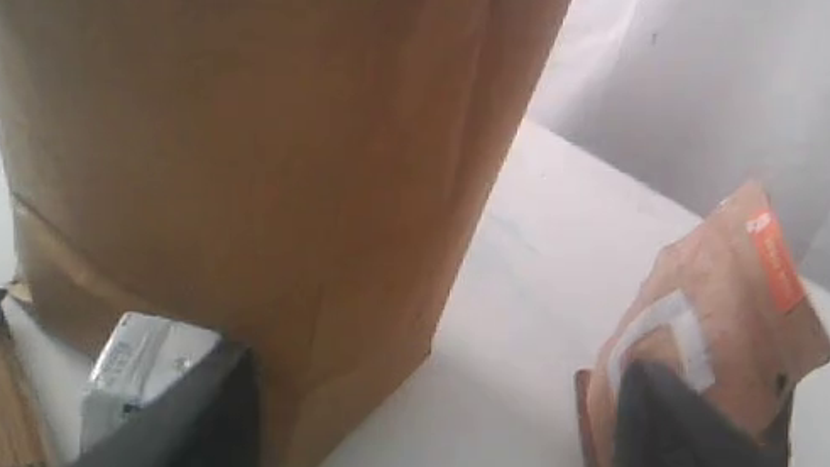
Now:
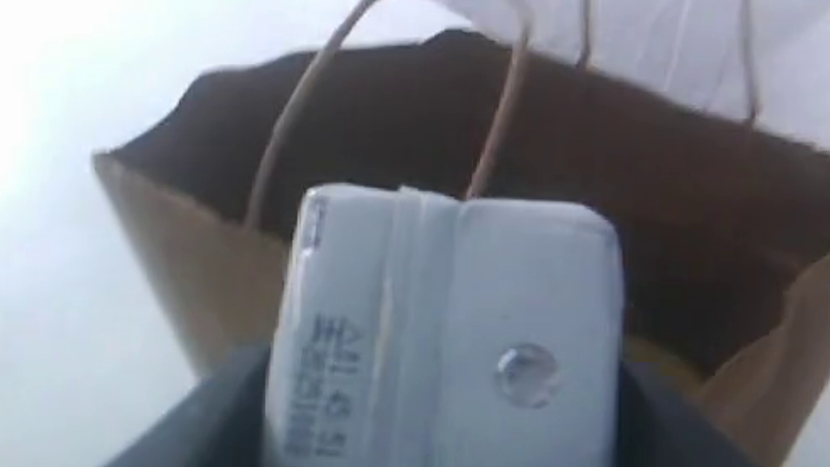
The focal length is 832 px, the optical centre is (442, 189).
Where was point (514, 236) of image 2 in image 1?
out of view
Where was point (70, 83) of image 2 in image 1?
out of view
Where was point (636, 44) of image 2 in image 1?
out of view
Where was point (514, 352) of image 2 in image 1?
out of view
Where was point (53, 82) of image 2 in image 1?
out of view
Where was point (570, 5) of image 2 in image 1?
out of view
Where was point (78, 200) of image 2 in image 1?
out of view
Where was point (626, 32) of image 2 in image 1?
out of view
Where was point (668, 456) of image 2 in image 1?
on the gripper
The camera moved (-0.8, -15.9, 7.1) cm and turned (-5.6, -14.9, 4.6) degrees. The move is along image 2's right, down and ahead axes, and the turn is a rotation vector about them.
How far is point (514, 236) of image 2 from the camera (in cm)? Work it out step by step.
Match in image 1: out of view, so can't triangulate
Depth by eye: about 10.0 cm
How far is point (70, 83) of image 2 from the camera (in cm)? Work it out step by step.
Match in image 1: out of view, so can't triangulate
Depth by eye: about 78.0 cm
